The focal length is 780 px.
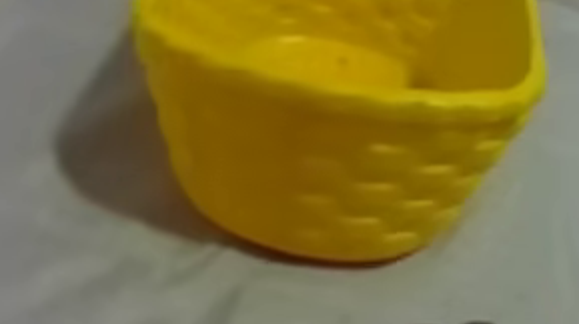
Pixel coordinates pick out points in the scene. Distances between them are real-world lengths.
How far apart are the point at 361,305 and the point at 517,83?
128mm

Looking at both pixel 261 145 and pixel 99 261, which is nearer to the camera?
pixel 261 145

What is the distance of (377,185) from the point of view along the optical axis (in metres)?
0.336

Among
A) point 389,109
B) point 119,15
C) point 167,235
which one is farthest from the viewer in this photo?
point 119,15

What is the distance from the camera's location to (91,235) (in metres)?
0.379

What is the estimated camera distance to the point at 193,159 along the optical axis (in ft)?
1.177

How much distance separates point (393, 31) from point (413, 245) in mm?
195

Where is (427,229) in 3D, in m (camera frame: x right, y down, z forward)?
(0.067, 0.032, 0.370)

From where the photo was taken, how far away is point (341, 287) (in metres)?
0.373

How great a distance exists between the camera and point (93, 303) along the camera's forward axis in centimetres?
34.7

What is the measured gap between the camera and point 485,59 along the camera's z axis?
433 millimetres

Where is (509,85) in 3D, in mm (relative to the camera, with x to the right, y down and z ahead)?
(105, -38, 362)

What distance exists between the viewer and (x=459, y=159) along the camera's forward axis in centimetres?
33.0

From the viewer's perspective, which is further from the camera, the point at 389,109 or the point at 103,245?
the point at 103,245

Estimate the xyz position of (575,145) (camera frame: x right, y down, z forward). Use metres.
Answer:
(0.190, -0.012, 0.492)

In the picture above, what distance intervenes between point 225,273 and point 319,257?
47 millimetres

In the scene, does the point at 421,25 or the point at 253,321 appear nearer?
the point at 253,321

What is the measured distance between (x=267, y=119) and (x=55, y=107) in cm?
19.1

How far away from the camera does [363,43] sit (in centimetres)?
52.9

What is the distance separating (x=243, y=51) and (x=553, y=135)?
0.214 meters

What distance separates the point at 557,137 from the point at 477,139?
0.202 m

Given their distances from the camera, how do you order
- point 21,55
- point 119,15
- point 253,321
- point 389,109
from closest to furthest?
point 389,109 → point 253,321 → point 21,55 → point 119,15

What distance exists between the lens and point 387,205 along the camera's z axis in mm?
346
